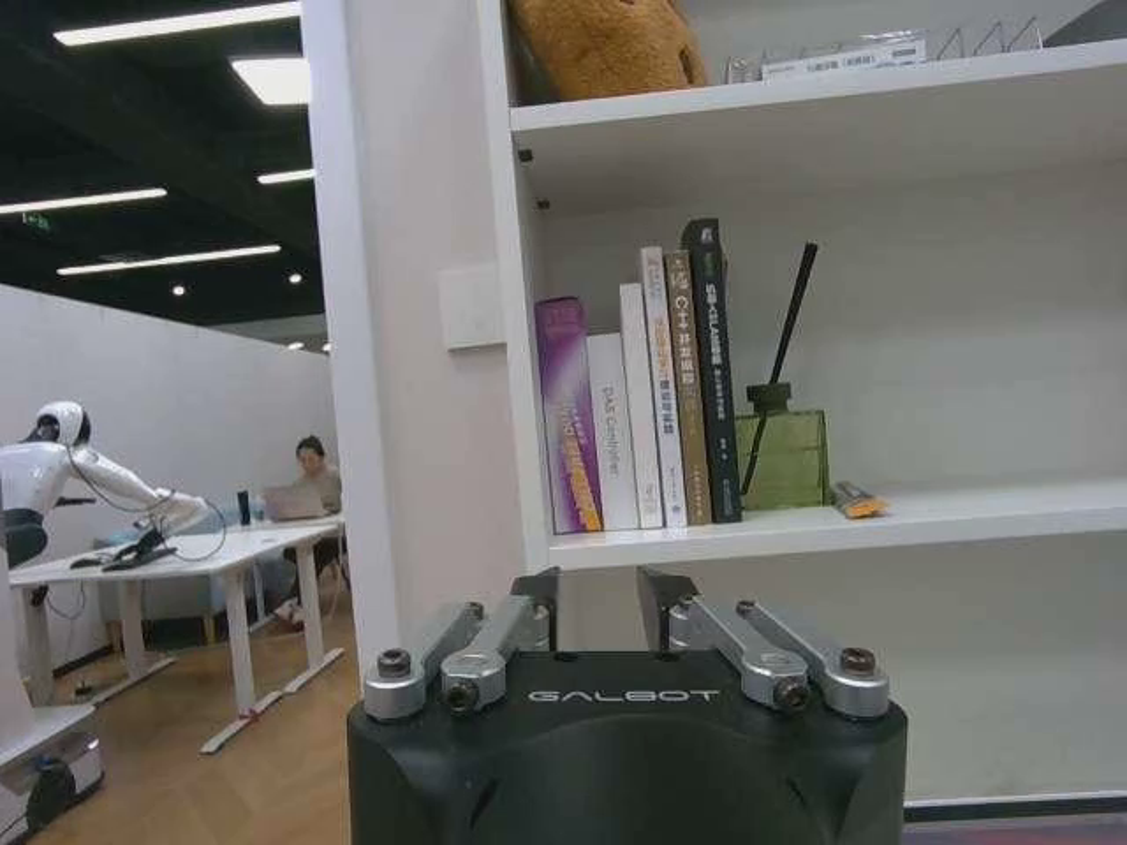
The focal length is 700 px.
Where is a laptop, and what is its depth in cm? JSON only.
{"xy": [287, 502], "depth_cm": 427.8}
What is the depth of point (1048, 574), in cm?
74.6
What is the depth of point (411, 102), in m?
0.794
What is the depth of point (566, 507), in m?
0.604
